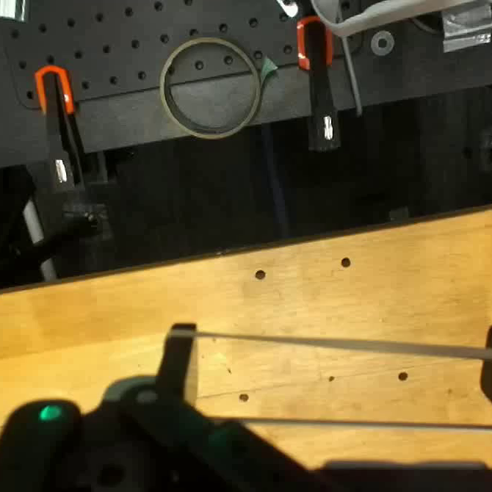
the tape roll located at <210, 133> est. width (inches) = 3.8
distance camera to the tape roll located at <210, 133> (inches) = 20.2
